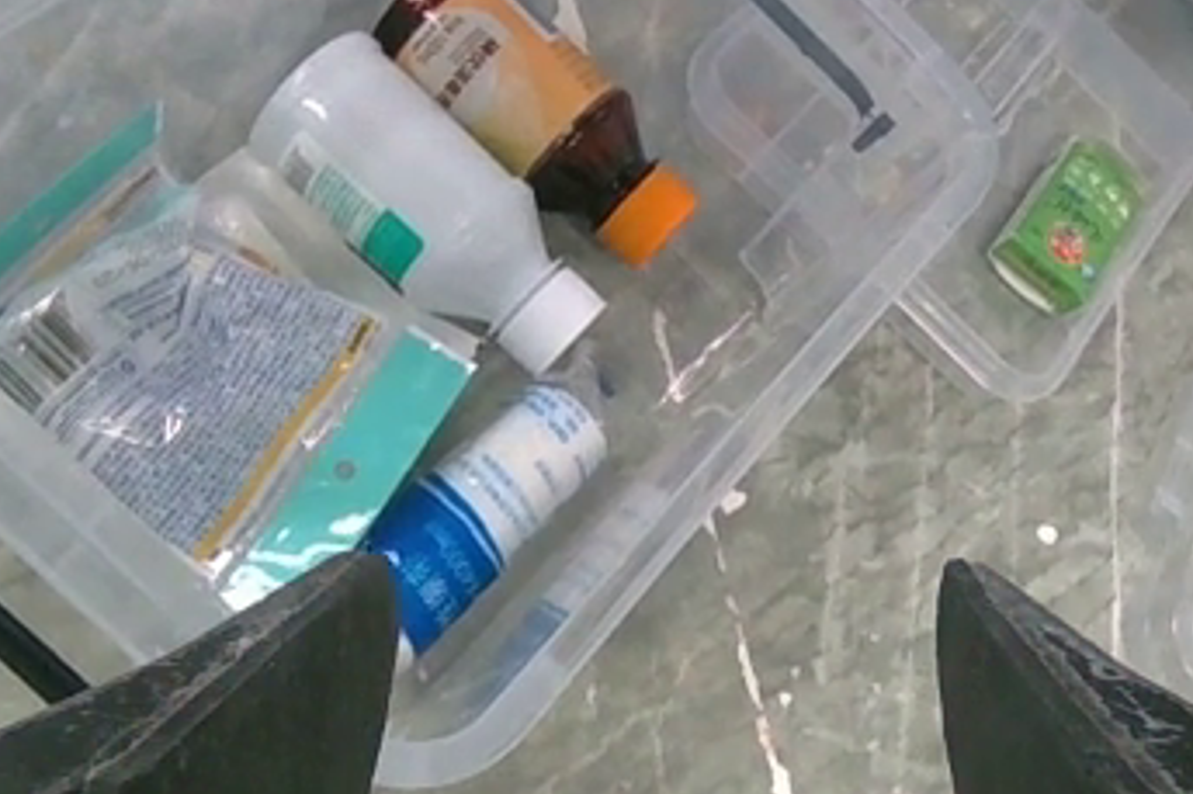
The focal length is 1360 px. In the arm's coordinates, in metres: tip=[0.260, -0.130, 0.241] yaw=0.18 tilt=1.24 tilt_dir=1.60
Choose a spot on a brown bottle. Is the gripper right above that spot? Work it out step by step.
Brown bottle: pixel (518, 84)
Going straight down, the gripper lands at: (498, 718)
Error right in the image ≈ 0.012 m
Error up in the image ≈ 0.183 m
Image right, in the arm's axes = (cos(yaw), sin(yaw)) = (cos(0.18), sin(0.18)) = (0.984, 0.179)
Image up, in the arm's axes = (-sin(yaw), cos(yaw)) = (-0.179, 0.984)
Move = error right × image right + error up × image up = 0.012 × (0.984, 0.179) + 0.183 × (-0.179, 0.984) = (-0.021, 0.182) m
New position = tip + move = (0.260, -0.130) + (-0.021, 0.182) = (0.239, 0.052) m
Length of the move = √((-0.021)² + 0.182²) = 0.183 m
Lined up (within 0.02 m)? 0.183 ≥ 0.02, so no
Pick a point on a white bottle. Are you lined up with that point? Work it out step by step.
White bottle: pixel (348, 130)
Going straight down, the gripper lands at: (498, 718)
Error right in the image ≈ -0.032 m
Error up in the image ≈ 0.158 m
Image right, in the arm's axes = (cos(yaw), sin(yaw)) = (cos(0.18), sin(0.18)) = (0.984, 0.179)
Image up, in the arm's axes = (-sin(yaw), cos(yaw)) = (-0.179, 0.984)
Move = error right × image right + error up × image up = -0.032 × (0.984, 0.179) + 0.158 × (-0.179, 0.984) = (-0.060, 0.150) m
New position = tip + move = (0.260, -0.130) + (-0.060, 0.150) = (0.200, 0.020) m
Length of the move = √((-0.060)² + 0.150²) = 0.162 m
Lined up (within 0.02 m)? 0.162 ≥ 0.02, so no
